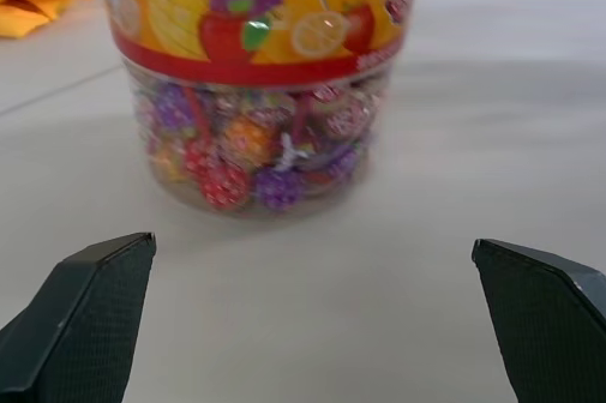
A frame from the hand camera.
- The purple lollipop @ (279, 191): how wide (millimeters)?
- 21 mm.
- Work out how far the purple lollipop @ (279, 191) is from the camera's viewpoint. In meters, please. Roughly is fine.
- 0.21 m.
